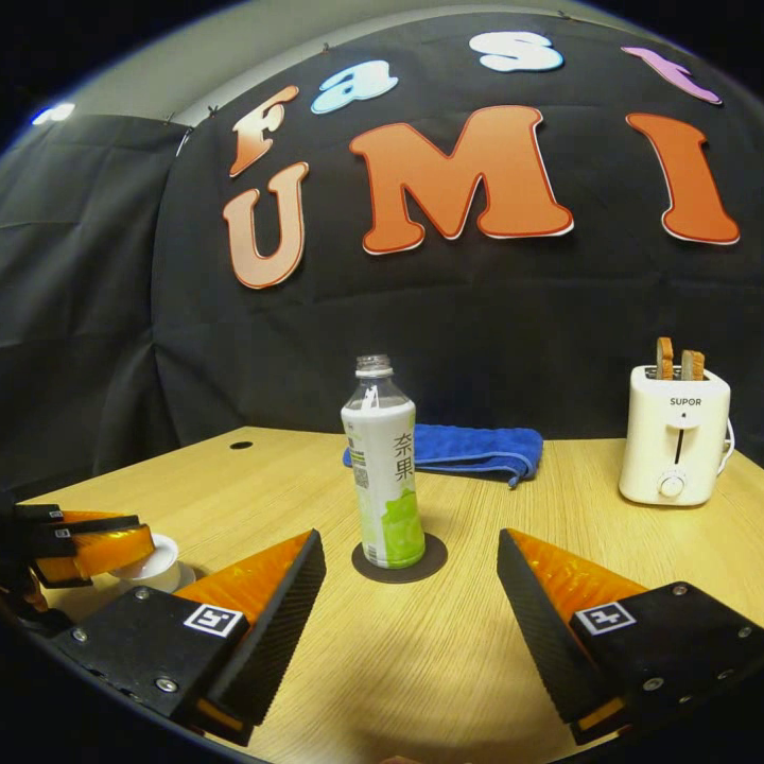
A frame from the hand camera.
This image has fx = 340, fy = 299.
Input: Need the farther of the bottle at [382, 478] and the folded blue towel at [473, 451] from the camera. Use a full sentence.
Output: Of the bottle at [382, 478] and the folded blue towel at [473, 451], the one sitting further away is the folded blue towel.
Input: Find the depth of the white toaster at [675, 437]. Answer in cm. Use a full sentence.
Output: The estimated depth of the white toaster at [675, 437] from the camera is 25.8 cm.
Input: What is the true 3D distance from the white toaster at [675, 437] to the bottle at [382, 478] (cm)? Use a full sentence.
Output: The 3D distance between the white toaster at [675, 437] and the bottle at [382, 478] comes to 28.4 cm.
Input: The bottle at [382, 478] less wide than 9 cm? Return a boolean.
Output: True
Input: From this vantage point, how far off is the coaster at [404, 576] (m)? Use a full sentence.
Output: The coaster at [404, 576] has a depth from the camera of 0.252 m.
